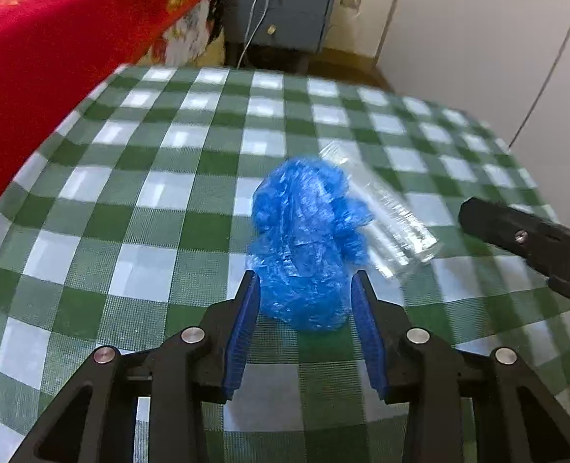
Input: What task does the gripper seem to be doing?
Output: Picking up a crumpled item
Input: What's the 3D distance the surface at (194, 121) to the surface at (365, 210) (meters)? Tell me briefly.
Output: roughly 0.160 m
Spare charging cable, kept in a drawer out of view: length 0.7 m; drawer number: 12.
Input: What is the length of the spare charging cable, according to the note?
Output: The note gives the spare charging cable's length as 0.7 m.
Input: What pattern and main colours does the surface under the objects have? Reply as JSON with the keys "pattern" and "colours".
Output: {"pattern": "checked", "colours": ["green", "white"]}
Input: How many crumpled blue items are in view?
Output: There is one crumpled blue item in view.
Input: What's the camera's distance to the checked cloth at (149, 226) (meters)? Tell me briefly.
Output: Around 0.157 m.
